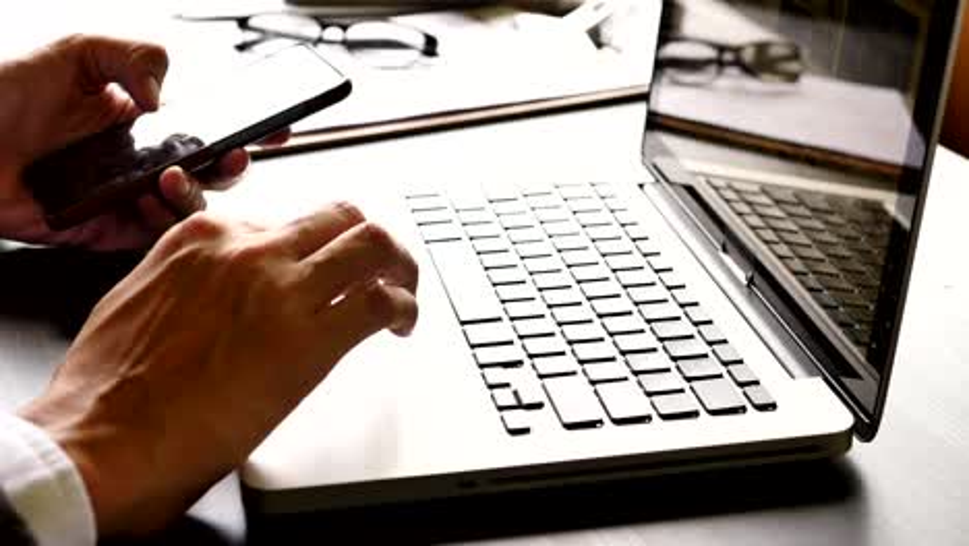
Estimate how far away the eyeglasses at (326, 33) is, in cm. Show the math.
Endpoints: (243, 31), (439, 49)
Actual size ≈ 20.7 cm
Size in the image = √((439 − 243)² + (49 − 31)²) = 197 px
Focal length ≈ 1100 px
Depth = focal length × actual size ÷ size in the image = 1100 × 20.7 ÷ 197 = 115.6 cm
